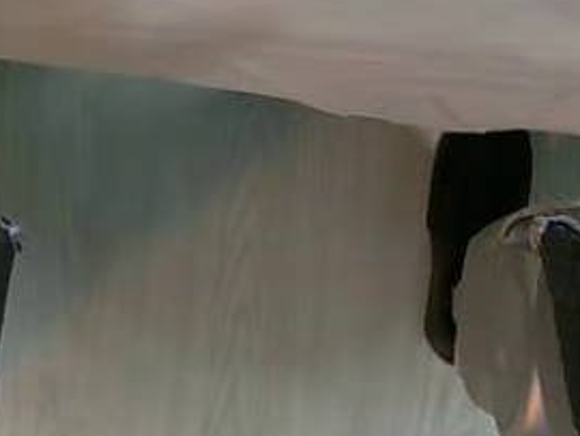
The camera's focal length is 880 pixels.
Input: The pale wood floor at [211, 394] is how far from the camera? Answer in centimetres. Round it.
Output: Approx. 69 centimetres.
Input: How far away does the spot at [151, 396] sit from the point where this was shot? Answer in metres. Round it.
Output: Approx. 0.69 metres.
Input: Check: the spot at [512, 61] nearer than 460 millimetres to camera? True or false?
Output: True.
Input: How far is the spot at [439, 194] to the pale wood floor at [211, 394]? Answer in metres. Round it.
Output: Approx. 0.23 metres.
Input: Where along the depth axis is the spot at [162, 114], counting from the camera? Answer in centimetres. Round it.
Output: Approx. 65 centimetres.
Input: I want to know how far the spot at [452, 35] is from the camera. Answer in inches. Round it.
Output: Approx. 9 inches.
